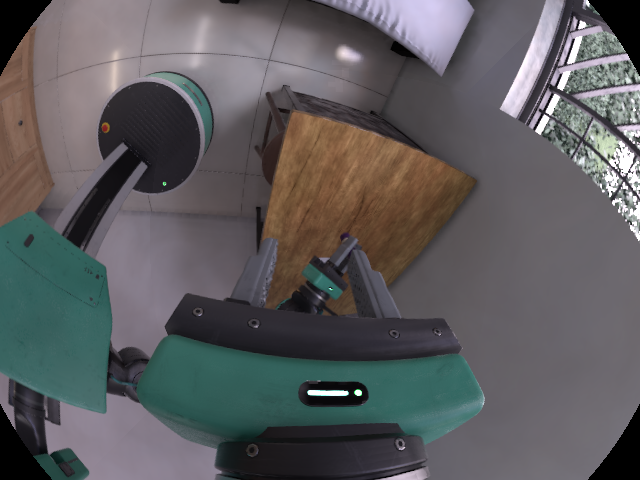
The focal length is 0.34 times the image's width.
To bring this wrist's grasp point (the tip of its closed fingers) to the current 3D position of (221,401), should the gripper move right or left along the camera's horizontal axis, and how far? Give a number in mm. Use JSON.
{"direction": "left", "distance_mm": 19}

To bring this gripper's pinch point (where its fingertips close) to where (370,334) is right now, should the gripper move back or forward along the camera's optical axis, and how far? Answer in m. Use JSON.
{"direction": "back", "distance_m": 0.094}

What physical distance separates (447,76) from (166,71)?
1.202m

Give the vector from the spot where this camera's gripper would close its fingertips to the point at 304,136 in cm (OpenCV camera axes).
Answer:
(-2.4, -20.6, 20.9)

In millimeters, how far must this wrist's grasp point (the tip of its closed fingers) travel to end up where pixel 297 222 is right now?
382

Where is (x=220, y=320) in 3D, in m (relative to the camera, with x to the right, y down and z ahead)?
(-0.033, 0.027, 0.064)

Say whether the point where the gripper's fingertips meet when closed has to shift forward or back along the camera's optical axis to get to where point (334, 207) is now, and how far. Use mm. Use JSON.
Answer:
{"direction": "forward", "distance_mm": 363}

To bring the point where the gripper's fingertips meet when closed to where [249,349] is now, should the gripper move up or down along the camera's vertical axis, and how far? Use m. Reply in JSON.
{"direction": "down", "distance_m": 0.021}

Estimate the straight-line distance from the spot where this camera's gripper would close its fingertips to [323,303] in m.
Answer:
0.294

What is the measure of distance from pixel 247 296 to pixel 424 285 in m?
0.819

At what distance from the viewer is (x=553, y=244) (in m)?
0.320

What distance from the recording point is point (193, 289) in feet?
3.147

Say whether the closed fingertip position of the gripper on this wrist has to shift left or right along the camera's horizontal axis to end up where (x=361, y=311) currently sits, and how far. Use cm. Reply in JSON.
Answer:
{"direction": "right", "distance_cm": 2.9}

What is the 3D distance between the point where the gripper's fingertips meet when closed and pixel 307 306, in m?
0.293

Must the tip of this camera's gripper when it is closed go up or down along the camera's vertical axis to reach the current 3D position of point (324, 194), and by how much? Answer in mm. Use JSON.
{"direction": "up", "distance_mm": 116}

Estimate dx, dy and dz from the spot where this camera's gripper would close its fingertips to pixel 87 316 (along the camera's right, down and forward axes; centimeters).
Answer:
(-40.7, 12.4, 4.0)

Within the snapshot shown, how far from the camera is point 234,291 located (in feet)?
0.317

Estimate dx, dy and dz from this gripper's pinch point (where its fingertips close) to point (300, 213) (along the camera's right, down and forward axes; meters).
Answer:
(-0.042, -0.076, 0.354)

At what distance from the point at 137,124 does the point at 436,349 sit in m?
1.063

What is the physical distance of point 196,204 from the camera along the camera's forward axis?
124.7 centimetres
